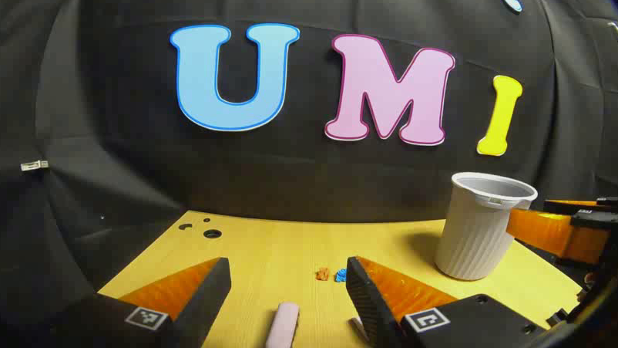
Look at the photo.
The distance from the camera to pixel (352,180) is 27.6 inches.
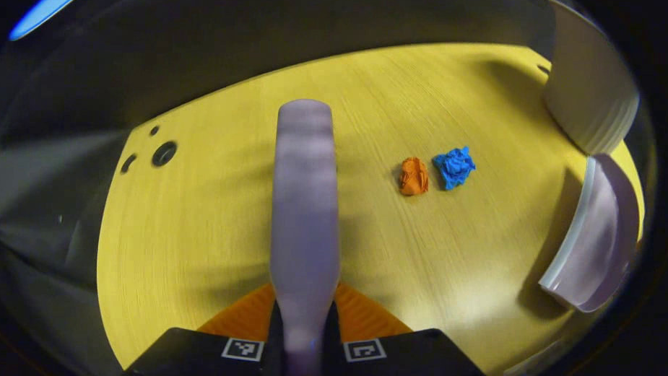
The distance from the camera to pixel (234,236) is 8.1 inches.
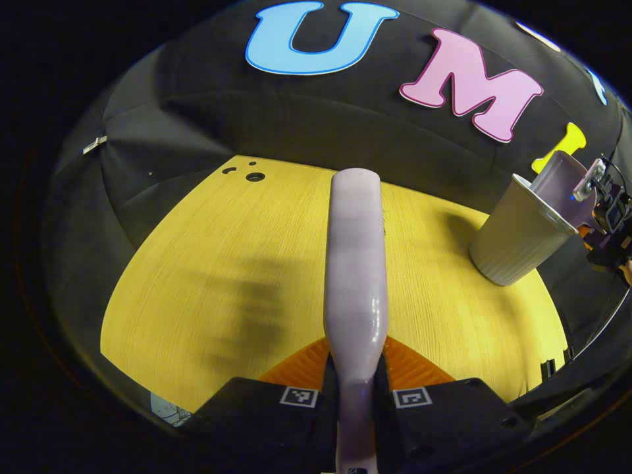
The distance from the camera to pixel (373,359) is 3.5 inches.
